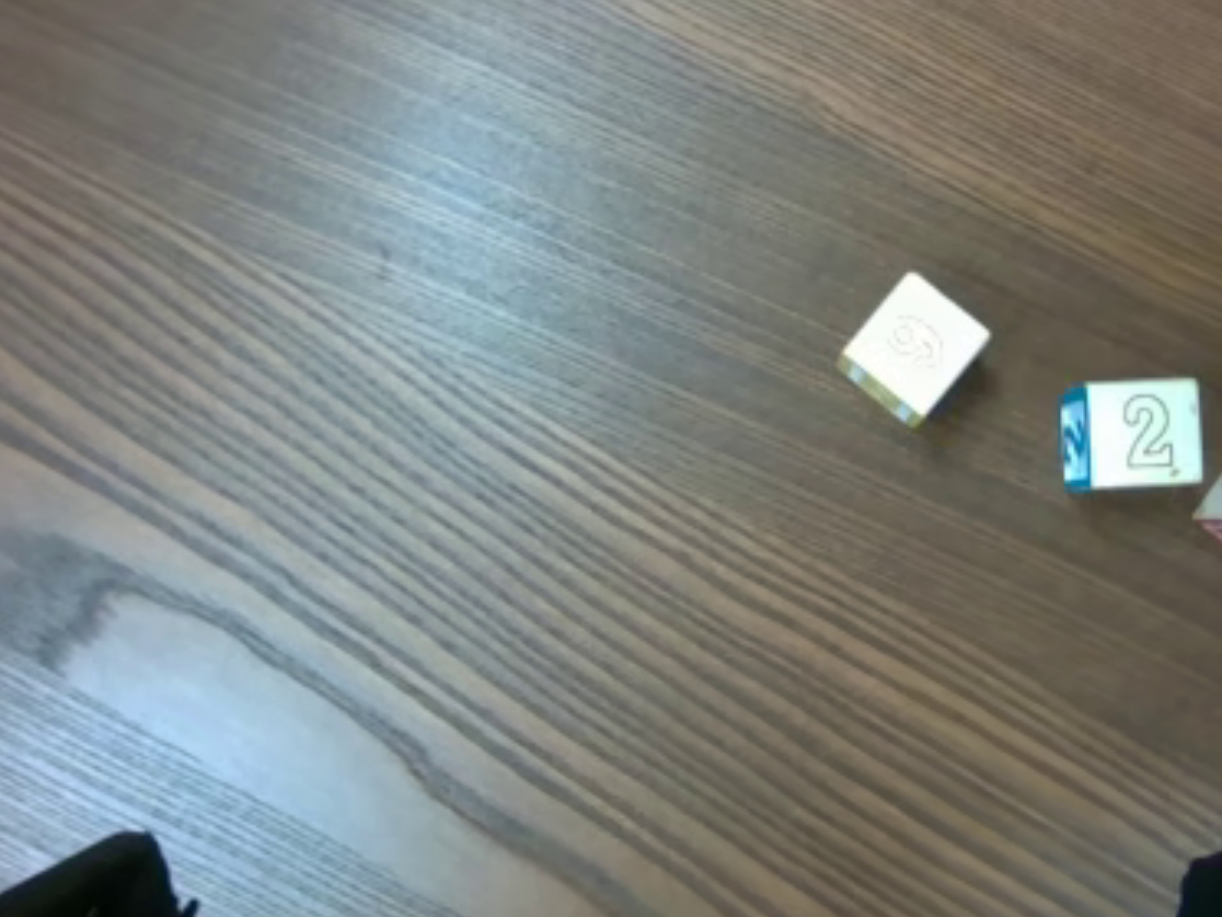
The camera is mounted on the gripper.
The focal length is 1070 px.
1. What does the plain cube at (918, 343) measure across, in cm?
It's about 2.9 cm across.
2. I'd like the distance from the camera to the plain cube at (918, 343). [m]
The depth is 0.296 m.
